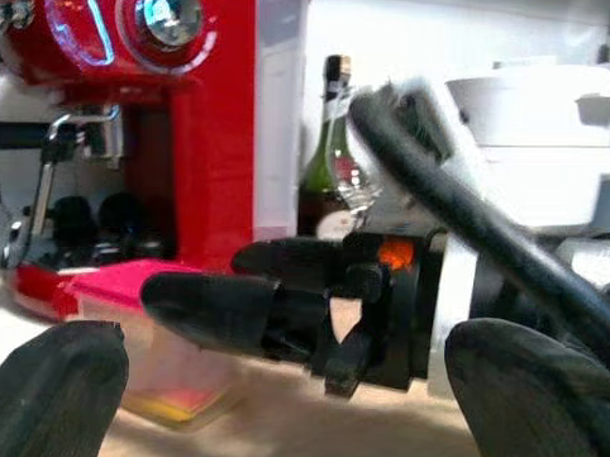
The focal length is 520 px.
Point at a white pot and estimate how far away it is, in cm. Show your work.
Pixel: (529, 104)
Opposite edges: (540, 66), (540, 146)
Size in pixels = 146 − 66 = 80 px
True size ≈ 8.1 cm
Depth = focal length × true size / size in pixels = 520 × 8.1 / 80 = 52.6 cm
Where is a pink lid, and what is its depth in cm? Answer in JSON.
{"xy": [117, 284], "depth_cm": 27.8}
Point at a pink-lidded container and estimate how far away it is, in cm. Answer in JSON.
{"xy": [181, 385], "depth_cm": 26.3}
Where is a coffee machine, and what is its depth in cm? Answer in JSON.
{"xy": [172, 79], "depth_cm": 39.3}
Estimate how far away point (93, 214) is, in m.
0.58
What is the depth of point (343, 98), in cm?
59.7
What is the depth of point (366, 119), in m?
0.08
